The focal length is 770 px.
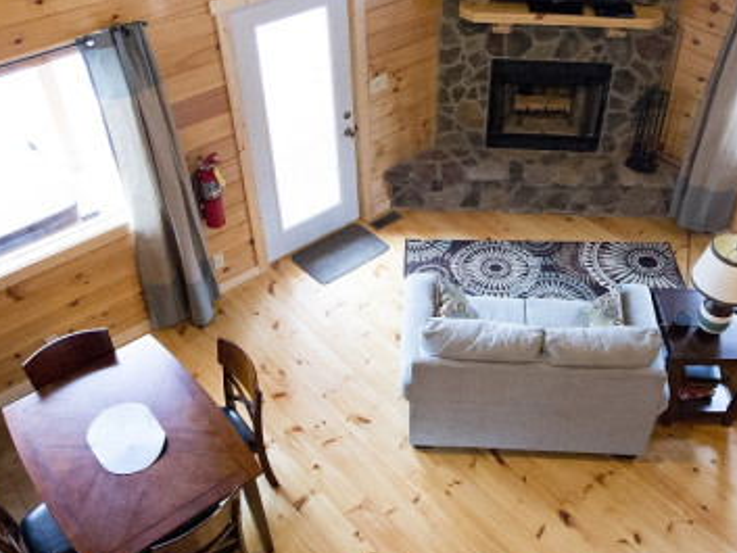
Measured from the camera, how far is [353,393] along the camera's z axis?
474 centimetres

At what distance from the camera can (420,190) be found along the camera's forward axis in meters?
6.01

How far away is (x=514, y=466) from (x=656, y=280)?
1.97 meters

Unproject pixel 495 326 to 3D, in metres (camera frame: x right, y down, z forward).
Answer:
(0.64, 0.25, 3.75)

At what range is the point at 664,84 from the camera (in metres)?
5.79

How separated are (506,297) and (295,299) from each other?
1.48m

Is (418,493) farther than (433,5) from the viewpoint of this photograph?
No

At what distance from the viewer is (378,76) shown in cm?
547

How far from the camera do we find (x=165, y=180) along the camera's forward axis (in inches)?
180

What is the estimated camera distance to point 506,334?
12.2ft

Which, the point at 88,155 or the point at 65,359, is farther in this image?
the point at 88,155

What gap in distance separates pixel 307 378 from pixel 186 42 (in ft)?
6.84

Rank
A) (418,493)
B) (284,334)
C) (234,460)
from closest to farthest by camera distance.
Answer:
(234,460), (418,493), (284,334)

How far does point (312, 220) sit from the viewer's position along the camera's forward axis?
18.9 feet

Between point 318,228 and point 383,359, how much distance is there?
1357 millimetres

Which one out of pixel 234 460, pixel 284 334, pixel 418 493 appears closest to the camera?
pixel 234 460

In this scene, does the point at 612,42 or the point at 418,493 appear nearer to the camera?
the point at 418,493

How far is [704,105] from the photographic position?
5.33 meters

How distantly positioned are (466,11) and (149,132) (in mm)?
2390

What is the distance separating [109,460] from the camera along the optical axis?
11.2 ft

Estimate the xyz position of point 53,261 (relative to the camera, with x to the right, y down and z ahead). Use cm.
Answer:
(-176, -8, 457)

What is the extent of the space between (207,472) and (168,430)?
1.02 ft

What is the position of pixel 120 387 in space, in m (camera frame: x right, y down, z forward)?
(-1.15, 0.52, 3.77)
